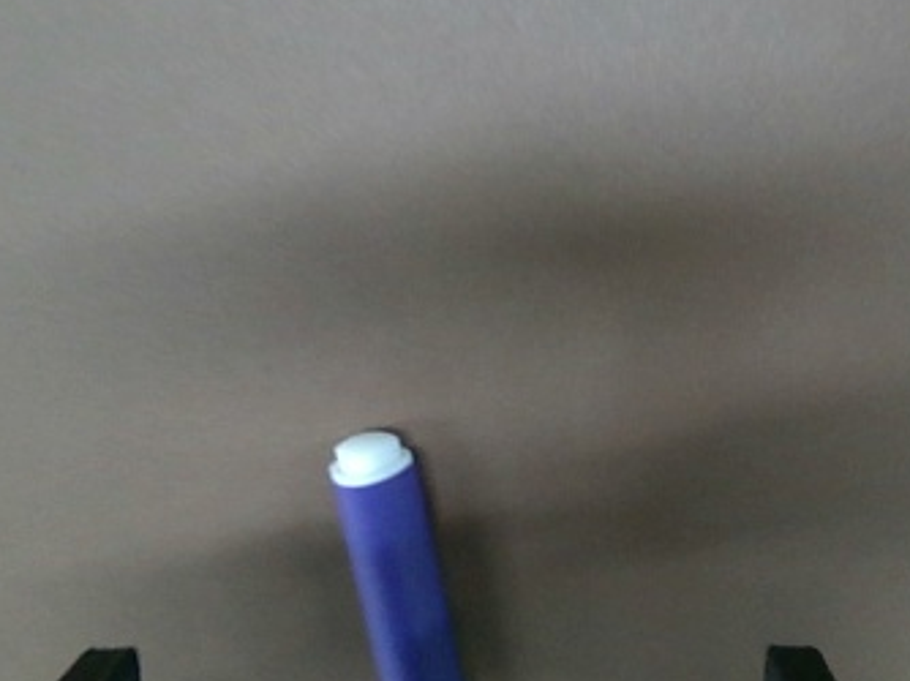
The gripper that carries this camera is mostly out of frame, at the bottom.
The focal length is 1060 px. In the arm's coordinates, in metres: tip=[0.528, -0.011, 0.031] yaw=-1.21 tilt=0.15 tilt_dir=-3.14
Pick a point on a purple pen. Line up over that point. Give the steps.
Purple pen: at (412, 668)
Spot straight below the gripper: (475, 559)
Error right in the image ≈ -0.011 m
Error up in the image ≈ -0.017 m
Image right, in the arm's axes = (cos(yaw), sin(yaw)) = (cos(-1.21), sin(-1.21)) = (0.353, -0.936)
Image up, in the arm's axes = (-sin(yaw), cos(yaw)) = (0.936, 0.353)
Move = error right × image right + error up × image up = -0.011 × (0.353, -0.936) + (-0.017) × (0.936, 0.353) = (-0.020, 0.004) m
Target = tip + move = (0.528, -0.011) + (-0.020, 0.004) = (0.508, -0.007) m
Length of the move = √((-0.020)² + 0.004²) = 0.02040 m
Lined up to begin with (within 0.02 m)? 0.02040 ≥ 0.02, so no
